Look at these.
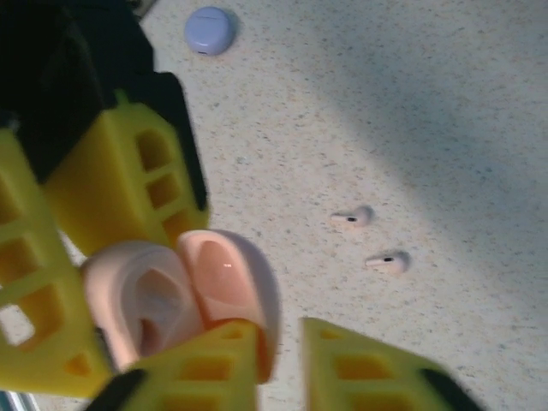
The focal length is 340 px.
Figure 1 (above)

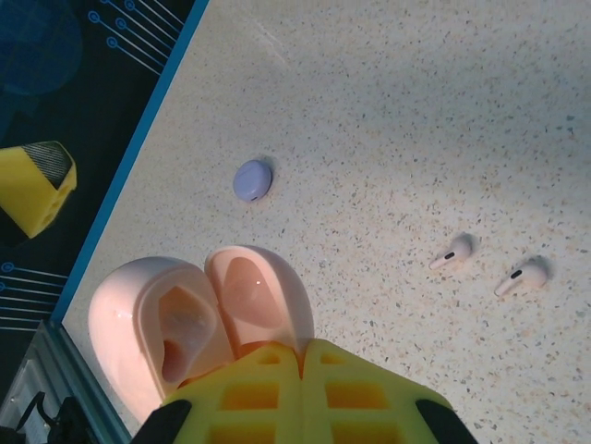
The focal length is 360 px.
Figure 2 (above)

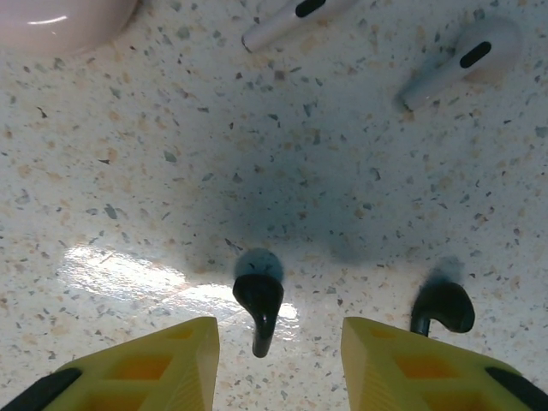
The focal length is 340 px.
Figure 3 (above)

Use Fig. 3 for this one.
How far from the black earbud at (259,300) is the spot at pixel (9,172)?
8.6 cm.
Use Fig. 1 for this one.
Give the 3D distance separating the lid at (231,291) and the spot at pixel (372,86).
28.8 cm.
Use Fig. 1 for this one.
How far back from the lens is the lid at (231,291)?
8.3 cm.
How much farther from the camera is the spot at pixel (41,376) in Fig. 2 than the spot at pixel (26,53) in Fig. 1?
53.0 cm.
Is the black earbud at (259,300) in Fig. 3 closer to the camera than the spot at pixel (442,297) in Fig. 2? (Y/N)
Y.
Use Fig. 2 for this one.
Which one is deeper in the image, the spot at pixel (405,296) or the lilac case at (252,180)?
The lilac case at (252,180).
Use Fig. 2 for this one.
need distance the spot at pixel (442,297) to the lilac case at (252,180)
23.2 cm.
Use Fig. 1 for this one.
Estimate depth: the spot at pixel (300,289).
28.9 cm.
